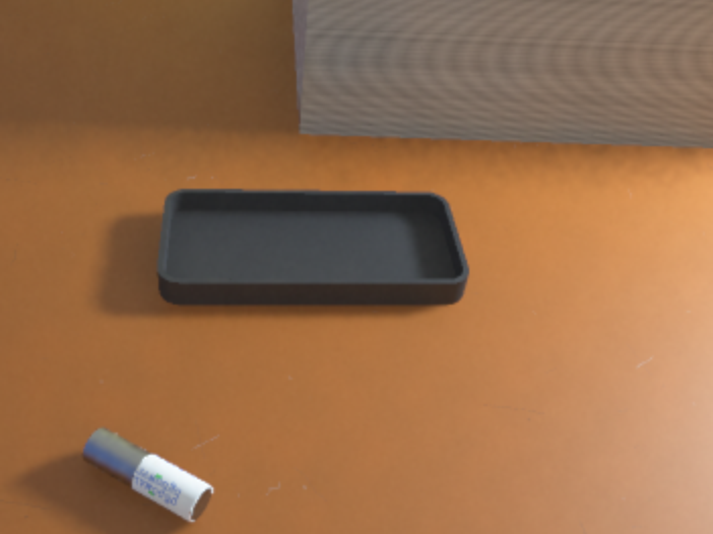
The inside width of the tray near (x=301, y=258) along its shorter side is 0.066 m.
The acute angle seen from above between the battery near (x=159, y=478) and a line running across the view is 27 deg.
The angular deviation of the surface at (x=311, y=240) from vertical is 90 deg.
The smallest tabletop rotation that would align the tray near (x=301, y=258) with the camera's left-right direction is 6 deg.
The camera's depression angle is 42 deg.
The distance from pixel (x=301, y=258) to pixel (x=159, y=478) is 0.146 m.
